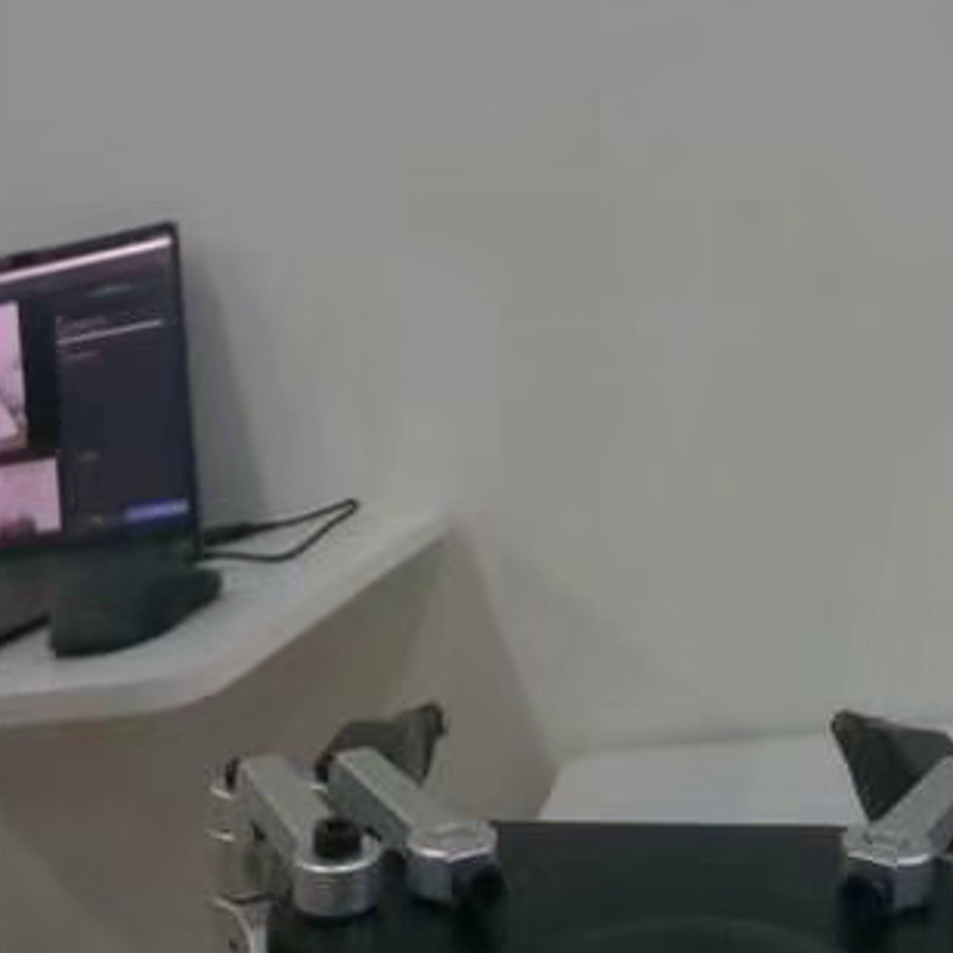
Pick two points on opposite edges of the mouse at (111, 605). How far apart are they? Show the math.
True size ≈ 8.7 cm
Opposite edges: (52, 616), (217, 588)
Size in pixels = √((217 - 52)² + (616 - 588)²) = 167 px
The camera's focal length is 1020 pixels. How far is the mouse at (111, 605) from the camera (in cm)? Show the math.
Distance = focal length · true size / size in pixels = 1020 · 8.7 / 167 = 53.1 cm
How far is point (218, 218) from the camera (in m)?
0.814
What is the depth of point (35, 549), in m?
0.804
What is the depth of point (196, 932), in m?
0.922
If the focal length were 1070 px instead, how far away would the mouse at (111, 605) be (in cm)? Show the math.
Distance = focal length · true size / size in pixels = 1070 · 8.7 / 167 = 55.7 cm
